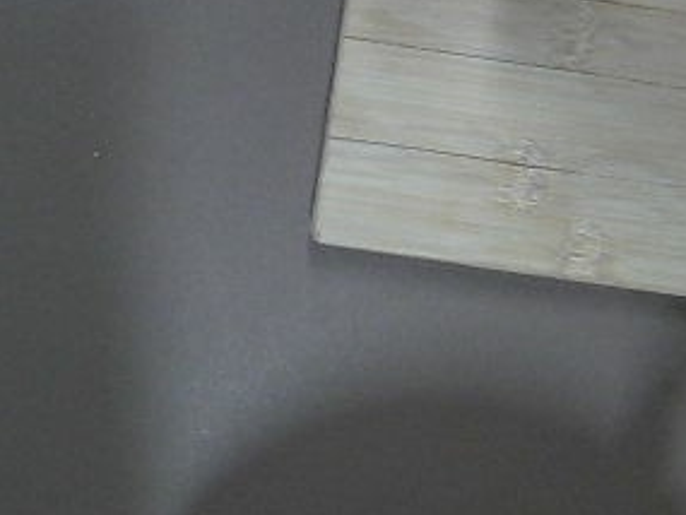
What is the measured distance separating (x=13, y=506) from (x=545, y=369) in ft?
0.586

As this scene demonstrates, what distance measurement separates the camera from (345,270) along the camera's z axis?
0.361m

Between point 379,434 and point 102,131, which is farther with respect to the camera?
point 379,434

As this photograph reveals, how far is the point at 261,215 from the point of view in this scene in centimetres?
35.5

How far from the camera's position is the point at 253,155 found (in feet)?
1.153

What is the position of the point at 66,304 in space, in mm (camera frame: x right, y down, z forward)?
(-89, 15, 357)

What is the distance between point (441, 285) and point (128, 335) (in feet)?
0.335

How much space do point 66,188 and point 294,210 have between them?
0.240ft

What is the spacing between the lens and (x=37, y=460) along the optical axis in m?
0.367

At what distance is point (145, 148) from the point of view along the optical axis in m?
0.349

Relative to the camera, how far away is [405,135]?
34.0 cm

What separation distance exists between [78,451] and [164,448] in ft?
0.092

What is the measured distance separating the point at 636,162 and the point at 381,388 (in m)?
0.108

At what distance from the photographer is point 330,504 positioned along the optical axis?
1.232 ft

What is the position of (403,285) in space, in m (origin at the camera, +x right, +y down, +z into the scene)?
(0.019, 0.009, 0.363)

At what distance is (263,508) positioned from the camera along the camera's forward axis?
1.228ft

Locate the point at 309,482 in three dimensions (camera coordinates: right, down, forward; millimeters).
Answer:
(-11, 73, 374)

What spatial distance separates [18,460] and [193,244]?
9.1 centimetres

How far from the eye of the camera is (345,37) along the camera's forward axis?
0.333 metres
